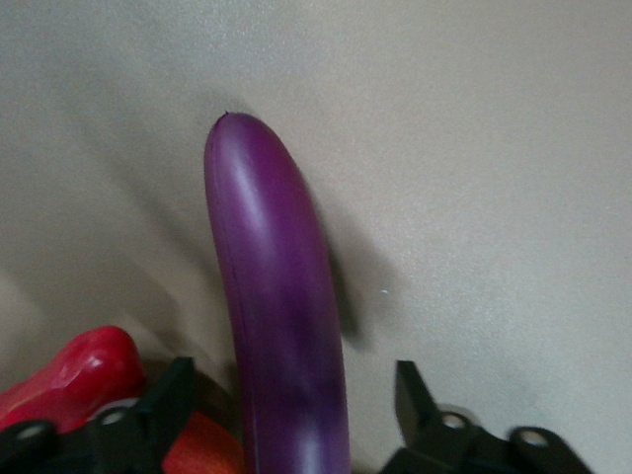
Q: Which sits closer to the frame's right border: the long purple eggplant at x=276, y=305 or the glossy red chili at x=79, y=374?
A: The long purple eggplant.
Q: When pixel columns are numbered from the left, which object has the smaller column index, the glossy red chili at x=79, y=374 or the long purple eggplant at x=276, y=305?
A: The glossy red chili.
